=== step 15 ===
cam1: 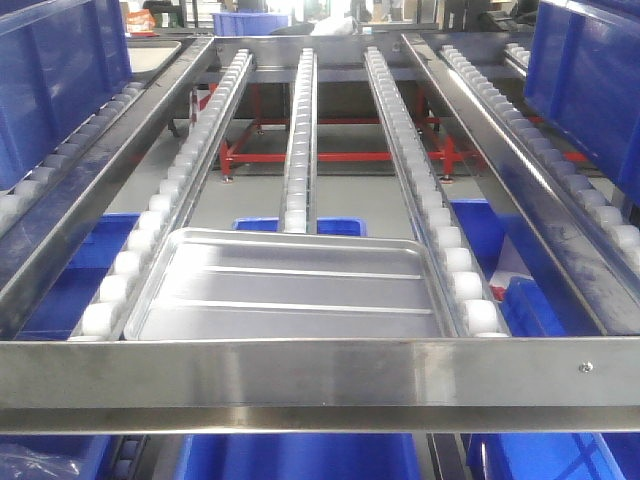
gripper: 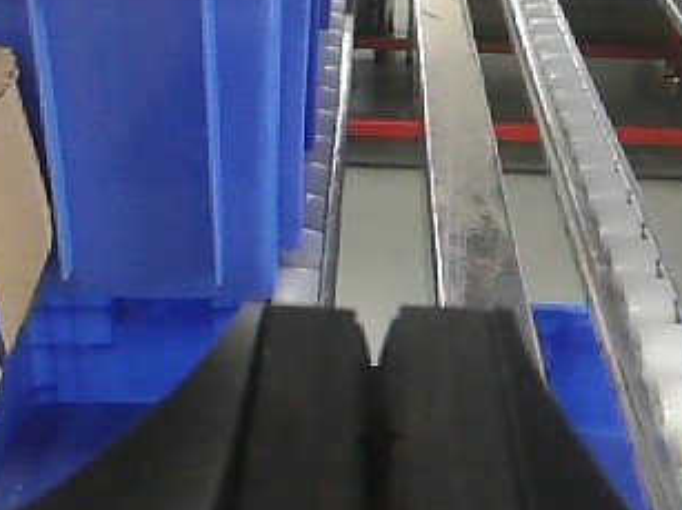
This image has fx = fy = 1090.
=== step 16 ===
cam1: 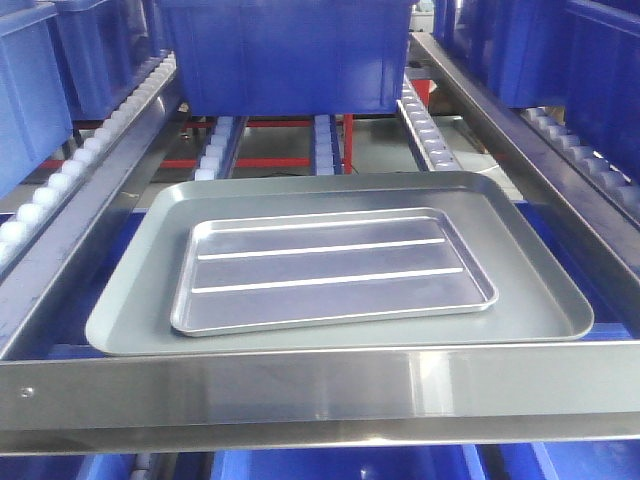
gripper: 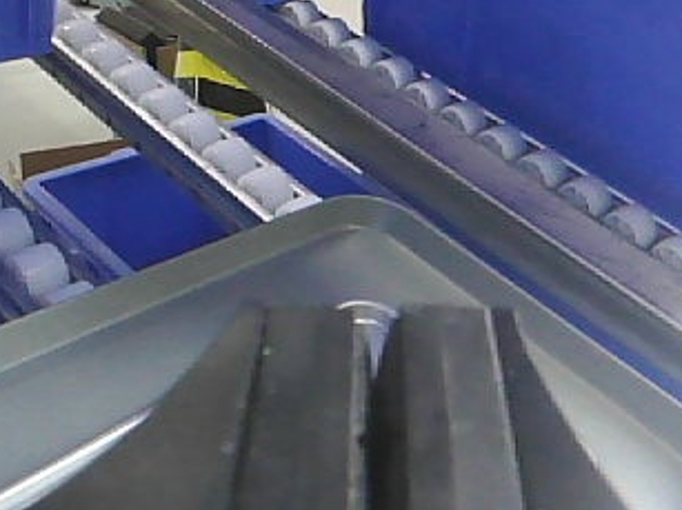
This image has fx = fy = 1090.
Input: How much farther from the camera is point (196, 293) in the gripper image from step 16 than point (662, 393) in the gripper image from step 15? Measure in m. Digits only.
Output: 0.069
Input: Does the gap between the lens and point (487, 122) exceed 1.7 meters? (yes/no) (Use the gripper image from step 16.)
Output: No.
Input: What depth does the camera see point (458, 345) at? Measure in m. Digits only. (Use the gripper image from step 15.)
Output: 0.109
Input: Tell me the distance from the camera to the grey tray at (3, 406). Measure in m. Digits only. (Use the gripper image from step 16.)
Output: 0.462
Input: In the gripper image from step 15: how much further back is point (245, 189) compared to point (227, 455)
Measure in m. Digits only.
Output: 0.359
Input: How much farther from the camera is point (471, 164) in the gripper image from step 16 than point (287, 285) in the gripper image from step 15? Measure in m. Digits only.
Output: 0.155
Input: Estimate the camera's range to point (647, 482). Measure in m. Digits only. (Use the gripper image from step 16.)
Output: 0.475
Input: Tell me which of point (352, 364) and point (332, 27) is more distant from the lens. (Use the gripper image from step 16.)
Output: point (332, 27)
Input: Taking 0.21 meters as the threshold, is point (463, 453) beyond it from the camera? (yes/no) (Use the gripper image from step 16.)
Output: No.
